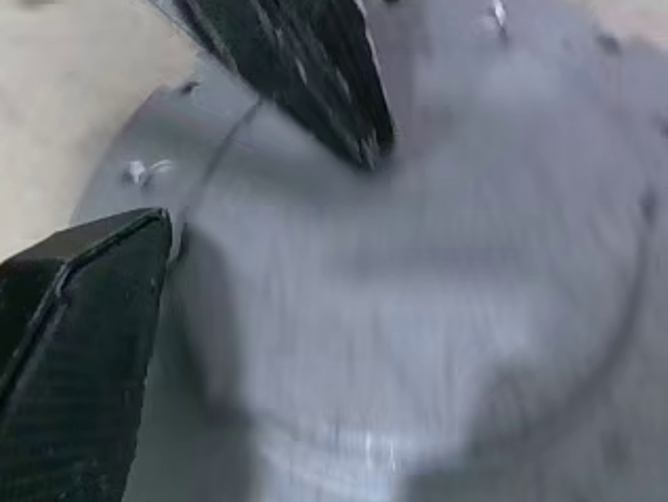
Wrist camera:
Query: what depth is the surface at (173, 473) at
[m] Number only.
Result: 0.099
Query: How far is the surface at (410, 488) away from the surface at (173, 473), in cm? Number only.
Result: 2.8
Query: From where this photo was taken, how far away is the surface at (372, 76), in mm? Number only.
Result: 96
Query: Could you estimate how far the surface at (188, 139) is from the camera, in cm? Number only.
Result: 11.7
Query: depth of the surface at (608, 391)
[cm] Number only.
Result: 9.3
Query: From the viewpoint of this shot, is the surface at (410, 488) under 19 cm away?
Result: Yes.
